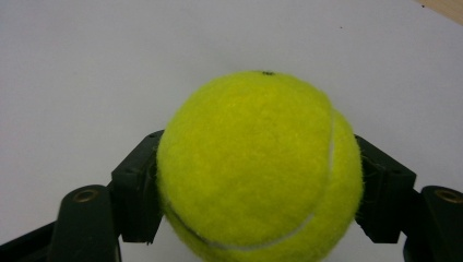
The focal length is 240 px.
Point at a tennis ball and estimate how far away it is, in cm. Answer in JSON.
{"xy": [259, 169], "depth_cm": 5.9}
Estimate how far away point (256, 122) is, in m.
0.062
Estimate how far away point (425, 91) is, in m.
0.193
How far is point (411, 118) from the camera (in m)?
0.186
